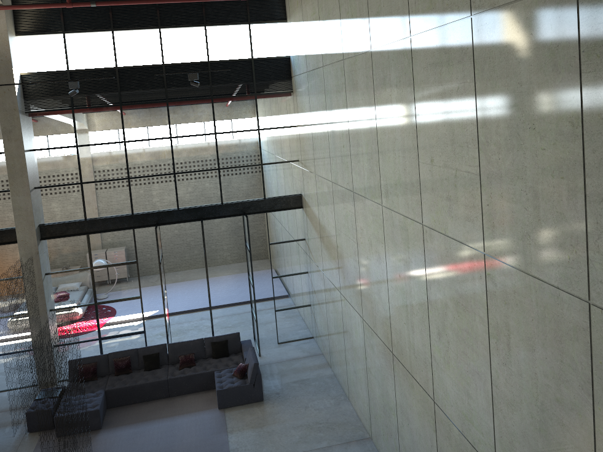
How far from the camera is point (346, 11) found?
27.4 ft

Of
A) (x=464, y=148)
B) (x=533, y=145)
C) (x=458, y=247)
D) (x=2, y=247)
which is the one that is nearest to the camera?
(x=533, y=145)

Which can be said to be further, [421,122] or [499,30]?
[421,122]

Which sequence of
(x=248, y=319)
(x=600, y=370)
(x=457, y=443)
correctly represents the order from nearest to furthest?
(x=600, y=370) → (x=457, y=443) → (x=248, y=319)

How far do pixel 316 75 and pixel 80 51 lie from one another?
569 cm

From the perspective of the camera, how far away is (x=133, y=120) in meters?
12.7

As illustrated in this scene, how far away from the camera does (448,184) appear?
19.2 feet

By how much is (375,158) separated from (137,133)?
7.02 metres

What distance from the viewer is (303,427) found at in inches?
432

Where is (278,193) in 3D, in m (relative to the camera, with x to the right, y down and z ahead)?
(-0.60, -0.83, 13.80)

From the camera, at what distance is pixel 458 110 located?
5.37 metres

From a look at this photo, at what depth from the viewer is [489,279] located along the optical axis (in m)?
5.35

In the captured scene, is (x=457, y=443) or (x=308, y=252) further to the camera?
(x=308, y=252)

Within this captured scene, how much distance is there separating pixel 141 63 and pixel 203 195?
3.52 meters

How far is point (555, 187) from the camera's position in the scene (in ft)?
13.6

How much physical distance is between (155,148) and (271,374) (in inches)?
235

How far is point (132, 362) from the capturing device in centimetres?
1285

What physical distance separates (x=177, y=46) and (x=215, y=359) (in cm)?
743

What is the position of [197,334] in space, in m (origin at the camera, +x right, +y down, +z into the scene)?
(-2.90, 2.99, 15.63)

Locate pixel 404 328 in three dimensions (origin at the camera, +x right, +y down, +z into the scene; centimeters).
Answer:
(145, 142, 789)

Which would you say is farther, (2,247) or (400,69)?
(2,247)

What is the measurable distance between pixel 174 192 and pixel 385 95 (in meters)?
7.41

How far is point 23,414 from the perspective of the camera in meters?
12.3
